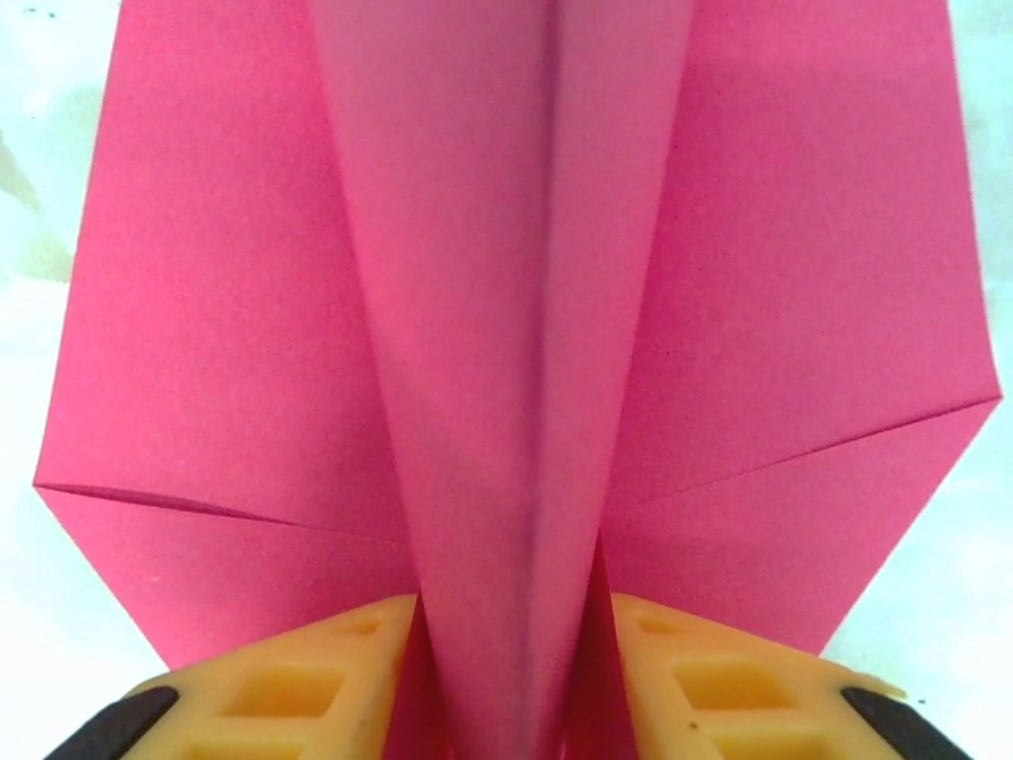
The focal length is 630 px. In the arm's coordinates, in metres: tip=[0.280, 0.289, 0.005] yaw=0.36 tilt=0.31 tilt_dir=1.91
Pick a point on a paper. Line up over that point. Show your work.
Paper: pixel (325, 407)
Spot straight below the gripper: (511, 622)
Offset right in the picture ≈ -0.025 m
Offset up in the picture ≈ 0.034 m
Picture right, in the arm's axes = (cos(yaw), sin(yaw)) = (cos(0.36), sin(0.36)) = (0.936, 0.352)
Picture up, in the arm's axes = (-sin(yaw), cos(yaw)) = (-0.352, 0.936)
Move = offset right * picture right + offset up * picture up = -0.025 * (0.936, 0.352) + 0.034 * (-0.352, 0.936) = (-0.035, 0.023) m
New position = tip + move = (0.280, 0.289) + (-0.035, 0.023) = (0.245, 0.312) m
Length of the move = sqrt((-0.035)^2 + 0.023^2) = 0.042 m
Already lined up (within 0.02 m)? 0.042 >= 0.02, so no
